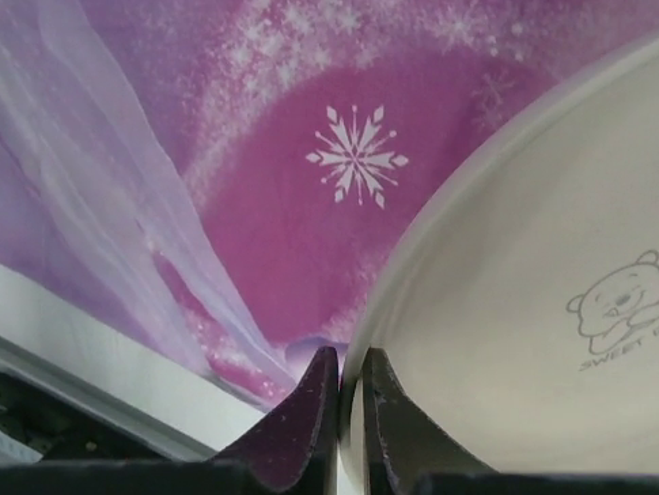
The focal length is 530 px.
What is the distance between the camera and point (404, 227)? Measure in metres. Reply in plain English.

The distance between the lens and point (404, 227) is 0.221 m.

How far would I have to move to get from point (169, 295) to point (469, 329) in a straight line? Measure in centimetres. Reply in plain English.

The 3D distance between point (169, 295) and point (469, 329) comes to 19.3 cm.

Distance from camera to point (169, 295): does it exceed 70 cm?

No

